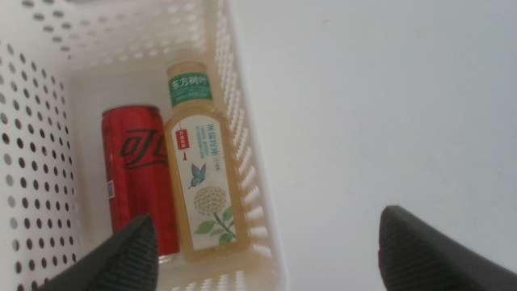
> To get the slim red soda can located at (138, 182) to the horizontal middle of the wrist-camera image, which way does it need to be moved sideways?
right
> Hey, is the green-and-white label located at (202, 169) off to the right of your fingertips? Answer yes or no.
no
